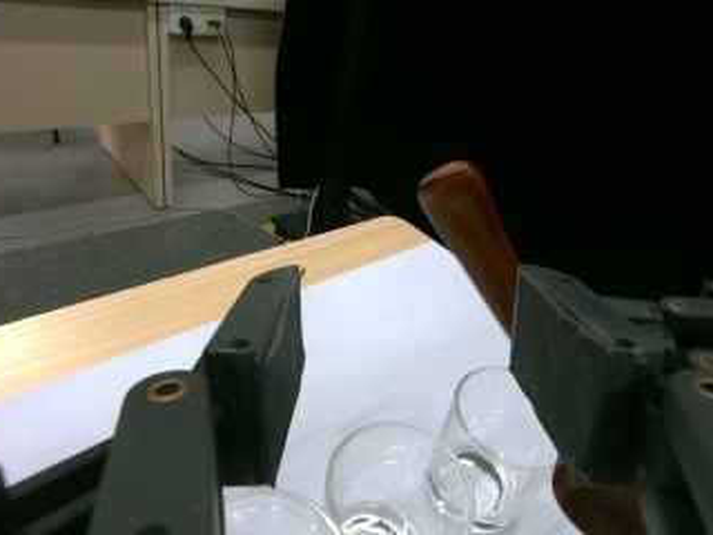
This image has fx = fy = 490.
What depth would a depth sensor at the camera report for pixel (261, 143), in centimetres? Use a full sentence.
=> Relative to the camera, pixel (261, 143) sits at a depth of 232.7 cm.
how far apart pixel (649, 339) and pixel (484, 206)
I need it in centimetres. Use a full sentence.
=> A string stretched from pixel (649, 339) to pixel (484, 206) would measure 6.3 cm.
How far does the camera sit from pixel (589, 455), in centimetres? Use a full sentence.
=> The distance from the camera to pixel (589, 455) is 7.4 cm.
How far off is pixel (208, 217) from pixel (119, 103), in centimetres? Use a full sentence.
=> The straight-line distance between pixel (119, 103) and pixel (208, 217) is 46.4 cm.
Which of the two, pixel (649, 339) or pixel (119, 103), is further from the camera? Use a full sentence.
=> Between pixel (649, 339) and pixel (119, 103), the one lying at greater depth is pixel (119, 103).
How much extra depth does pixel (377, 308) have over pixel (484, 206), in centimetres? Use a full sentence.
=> Depth-wise, pixel (377, 308) exceeds pixel (484, 206) by 34.3 cm.
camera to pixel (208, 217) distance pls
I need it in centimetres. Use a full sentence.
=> From the viewpoint of this photo, pixel (208, 217) is 176.1 cm away.
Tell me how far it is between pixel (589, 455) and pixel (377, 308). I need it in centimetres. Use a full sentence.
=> The 3D distance between pixel (589, 455) and pixel (377, 308) comes to 39.6 cm.
